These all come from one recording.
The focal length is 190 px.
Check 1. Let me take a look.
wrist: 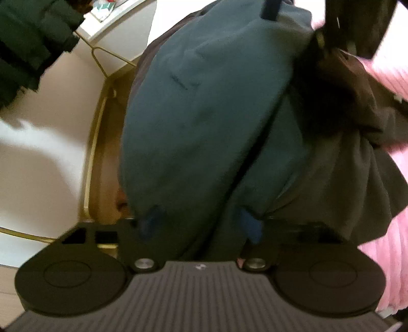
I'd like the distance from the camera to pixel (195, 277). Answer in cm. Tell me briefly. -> Depth: 5.7 cm.
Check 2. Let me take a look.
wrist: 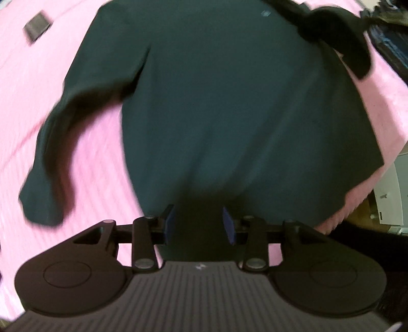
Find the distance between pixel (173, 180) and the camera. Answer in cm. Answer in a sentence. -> The camera is 21.9 cm from pixel (173, 180).
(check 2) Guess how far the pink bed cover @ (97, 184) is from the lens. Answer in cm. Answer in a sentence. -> The pink bed cover @ (97, 184) sits about 21.3 cm away.
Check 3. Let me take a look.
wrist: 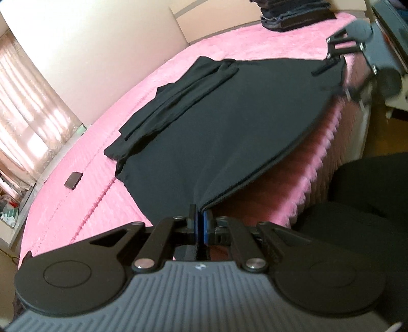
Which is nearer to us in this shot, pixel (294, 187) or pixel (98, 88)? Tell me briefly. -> Pixel (294, 187), by the look of it.
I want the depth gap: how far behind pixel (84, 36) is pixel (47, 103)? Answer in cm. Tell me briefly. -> Roughly 55.4 cm.
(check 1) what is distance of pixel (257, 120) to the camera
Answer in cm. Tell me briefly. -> Roughly 12.4 cm.
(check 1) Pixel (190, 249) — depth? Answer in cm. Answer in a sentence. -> Its depth is about 13.3 cm.
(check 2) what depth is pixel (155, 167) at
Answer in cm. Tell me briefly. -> Around 22.1 cm.
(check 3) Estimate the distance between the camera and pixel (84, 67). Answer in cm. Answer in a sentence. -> The camera is 114.7 cm from pixel (84, 67).
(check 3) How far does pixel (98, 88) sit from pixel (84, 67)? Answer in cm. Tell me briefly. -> About 22.7 cm.
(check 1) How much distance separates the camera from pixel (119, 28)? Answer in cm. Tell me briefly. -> Estimated at 99.8 cm.
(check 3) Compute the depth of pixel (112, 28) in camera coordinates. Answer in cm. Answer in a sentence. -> The camera is 114.0 cm from pixel (112, 28).
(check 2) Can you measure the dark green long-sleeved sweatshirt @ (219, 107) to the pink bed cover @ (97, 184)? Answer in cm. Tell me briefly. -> Straight line: 18.1 cm.
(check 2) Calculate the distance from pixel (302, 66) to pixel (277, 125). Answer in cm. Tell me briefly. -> 12.7 cm
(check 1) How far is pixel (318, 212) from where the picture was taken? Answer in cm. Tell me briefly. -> 14.1 cm, roughly.
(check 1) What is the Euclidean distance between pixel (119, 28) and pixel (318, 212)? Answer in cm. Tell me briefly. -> Straight line: 152.5 cm.
